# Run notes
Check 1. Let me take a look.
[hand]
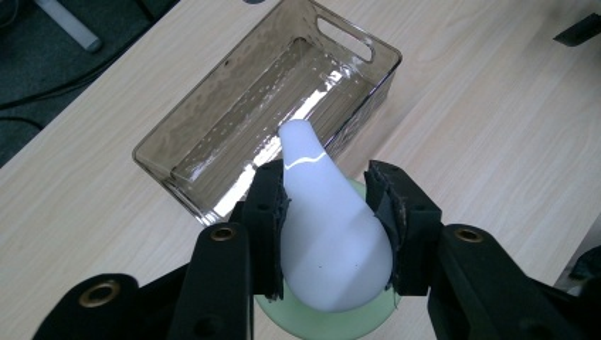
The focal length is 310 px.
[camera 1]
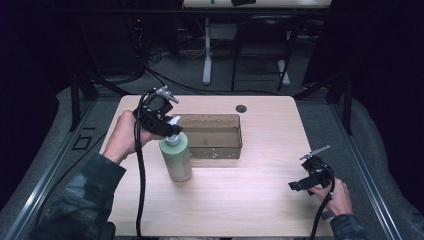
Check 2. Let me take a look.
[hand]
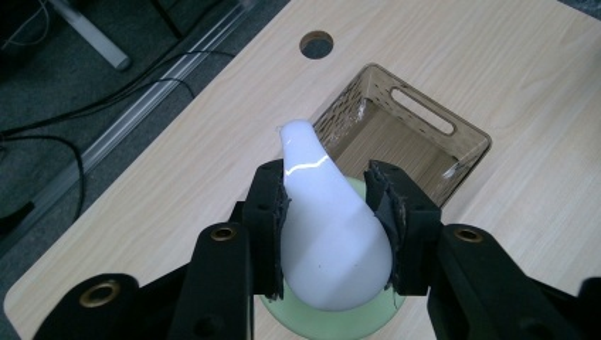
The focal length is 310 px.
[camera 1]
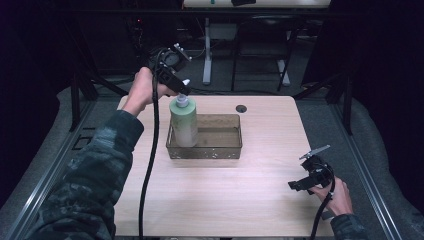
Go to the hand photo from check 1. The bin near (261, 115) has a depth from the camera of 40 cm.
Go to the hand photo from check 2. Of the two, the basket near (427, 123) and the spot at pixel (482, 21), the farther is the spot at pixel (482, 21).
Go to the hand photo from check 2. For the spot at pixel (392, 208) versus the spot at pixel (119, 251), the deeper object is the spot at pixel (119, 251).
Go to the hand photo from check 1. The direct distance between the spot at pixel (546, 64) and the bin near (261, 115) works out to 37 cm.
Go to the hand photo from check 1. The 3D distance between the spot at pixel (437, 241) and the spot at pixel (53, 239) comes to 46 cm.
